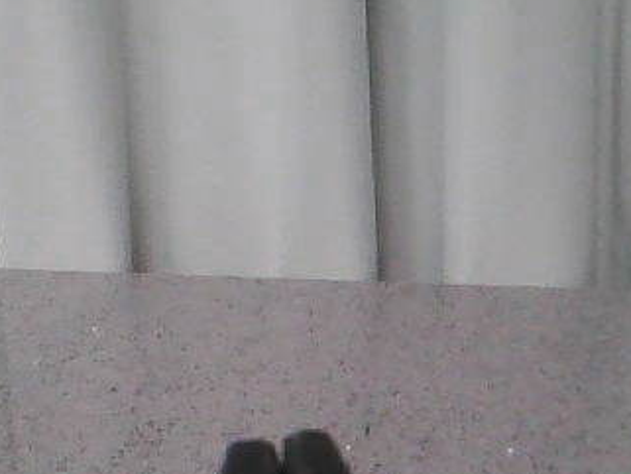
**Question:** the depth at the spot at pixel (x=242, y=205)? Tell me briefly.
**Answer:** From the lens, the spot at pixel (x=242, y=205) is about 64.9 centimetres away.

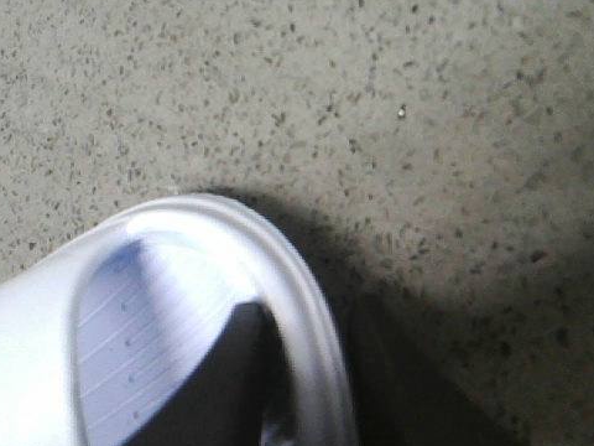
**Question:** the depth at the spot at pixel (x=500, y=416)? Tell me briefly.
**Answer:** From the lens, the spot at pixel (x=500, y=416) is about 11.4 centimetres away.

